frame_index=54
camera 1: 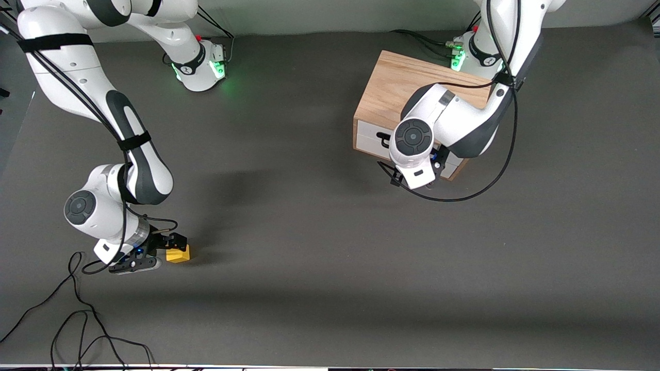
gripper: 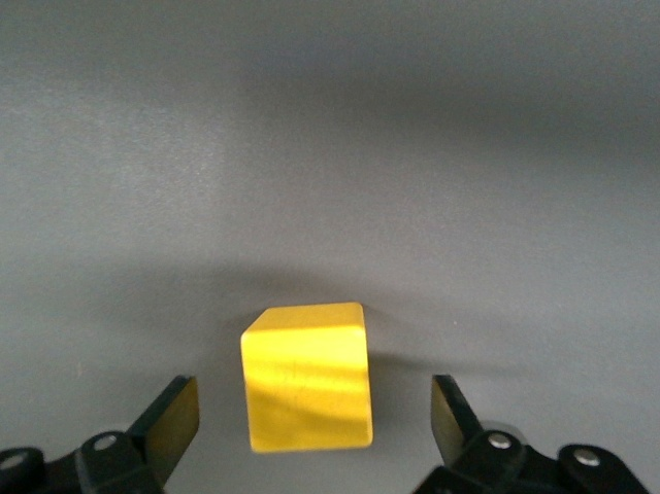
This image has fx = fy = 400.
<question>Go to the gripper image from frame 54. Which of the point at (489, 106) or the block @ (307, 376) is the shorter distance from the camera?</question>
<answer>The block @ (307, 376)</answer>
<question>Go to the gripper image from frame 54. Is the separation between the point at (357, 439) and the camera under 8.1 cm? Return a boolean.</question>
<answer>False</answer>
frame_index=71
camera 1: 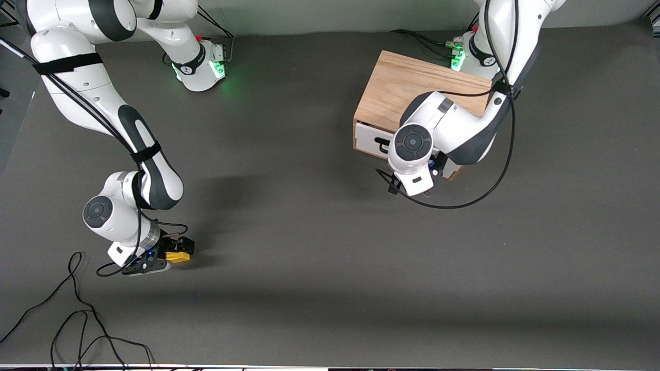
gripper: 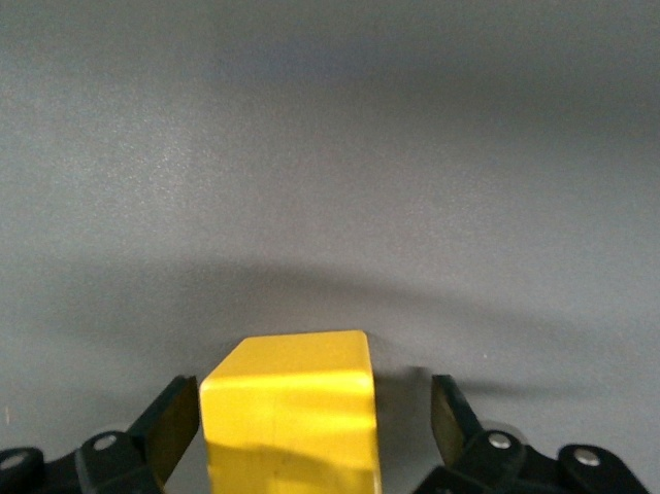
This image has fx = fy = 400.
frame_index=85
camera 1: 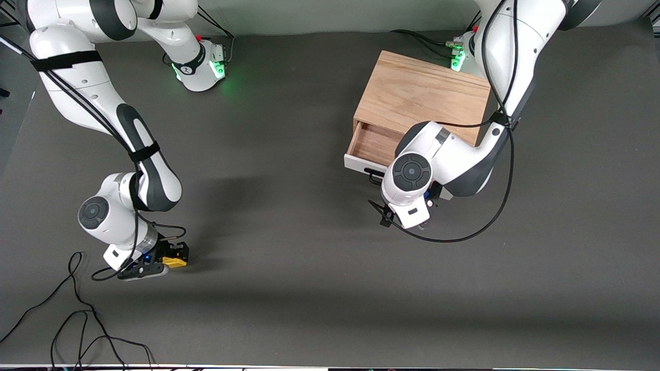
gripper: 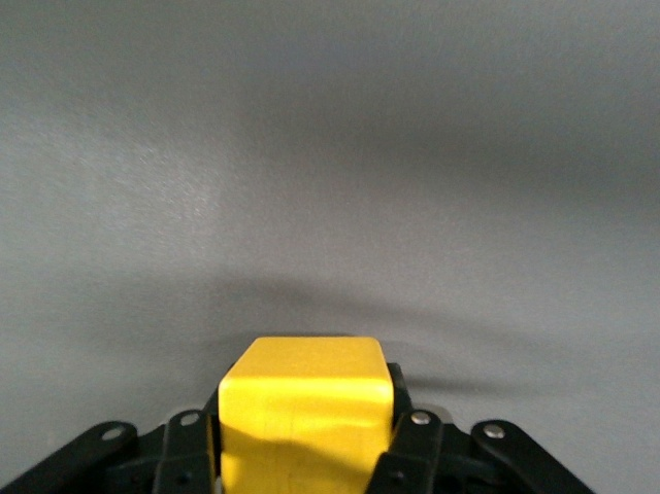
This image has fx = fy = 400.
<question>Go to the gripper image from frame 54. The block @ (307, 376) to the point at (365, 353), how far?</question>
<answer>2.4 cm</answer>
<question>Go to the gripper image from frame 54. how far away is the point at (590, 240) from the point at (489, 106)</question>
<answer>8.4 cm</answer>
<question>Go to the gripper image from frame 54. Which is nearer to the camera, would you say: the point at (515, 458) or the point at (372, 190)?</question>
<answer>The point at (515, 458)</answer>
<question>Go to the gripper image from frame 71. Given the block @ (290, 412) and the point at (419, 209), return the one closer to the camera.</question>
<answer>The block @ (290, 412)</answer>
